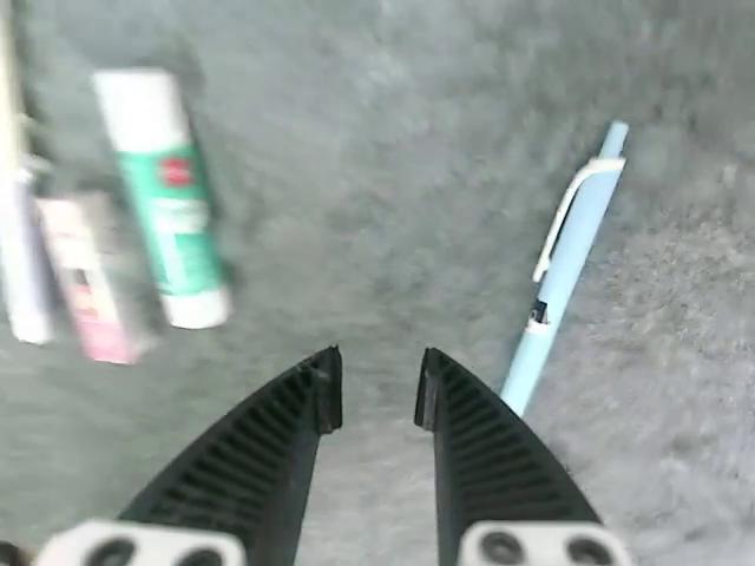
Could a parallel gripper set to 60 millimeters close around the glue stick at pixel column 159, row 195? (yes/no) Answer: Yes
